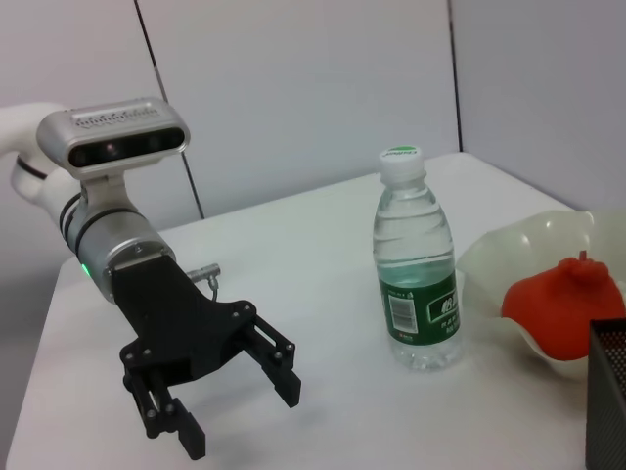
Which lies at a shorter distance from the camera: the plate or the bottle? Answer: The bottle
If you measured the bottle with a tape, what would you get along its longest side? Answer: ~7.1 inches
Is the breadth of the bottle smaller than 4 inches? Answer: Yes
